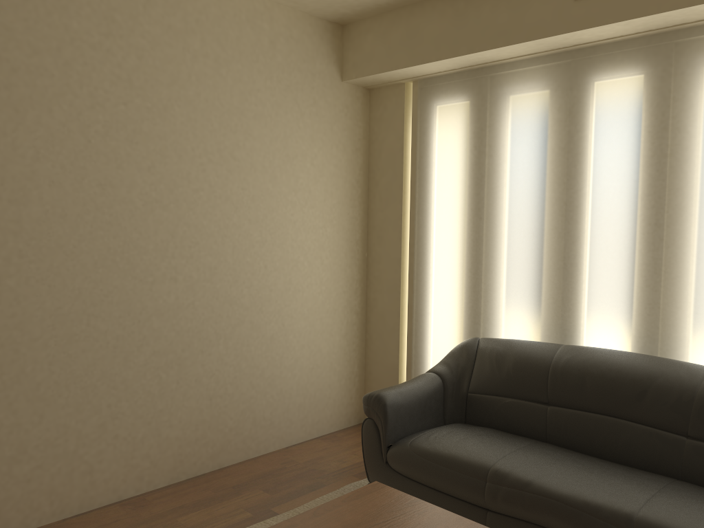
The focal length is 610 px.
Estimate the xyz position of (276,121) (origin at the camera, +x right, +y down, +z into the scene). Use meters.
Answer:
(-0.50, -0.95, 4.04)

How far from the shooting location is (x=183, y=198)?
3588 millimetres

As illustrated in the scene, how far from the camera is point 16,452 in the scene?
3.01 meters

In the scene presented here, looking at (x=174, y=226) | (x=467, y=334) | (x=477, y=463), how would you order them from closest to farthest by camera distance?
1. (x=477, y=463)
2. (x=174, y=226)
3. (x=467, y=334)

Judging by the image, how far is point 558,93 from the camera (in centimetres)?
359

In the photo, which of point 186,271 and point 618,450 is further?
point 186,271

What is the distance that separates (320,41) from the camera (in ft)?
14.0

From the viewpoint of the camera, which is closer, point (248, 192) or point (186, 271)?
point (186, 271)

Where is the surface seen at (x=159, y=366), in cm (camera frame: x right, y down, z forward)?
(-112, 59, 354)

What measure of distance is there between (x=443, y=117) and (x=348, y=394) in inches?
85.3

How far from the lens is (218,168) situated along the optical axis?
3.74 metres

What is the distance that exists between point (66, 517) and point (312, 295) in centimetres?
201

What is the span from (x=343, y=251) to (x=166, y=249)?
145 cm

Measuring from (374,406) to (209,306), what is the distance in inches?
47.6

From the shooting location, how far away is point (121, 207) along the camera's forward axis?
3.32m

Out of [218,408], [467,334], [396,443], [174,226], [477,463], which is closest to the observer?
[477,463]

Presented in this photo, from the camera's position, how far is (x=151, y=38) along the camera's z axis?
3390mm

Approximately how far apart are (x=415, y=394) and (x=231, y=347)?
123cm

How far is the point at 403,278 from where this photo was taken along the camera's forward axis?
14.9 ft

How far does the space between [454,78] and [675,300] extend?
1.97m

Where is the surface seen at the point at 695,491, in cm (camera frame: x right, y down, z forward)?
(145, 96, 258)

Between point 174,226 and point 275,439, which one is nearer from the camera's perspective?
point 174,226

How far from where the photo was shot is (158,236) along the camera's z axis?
3.49 m
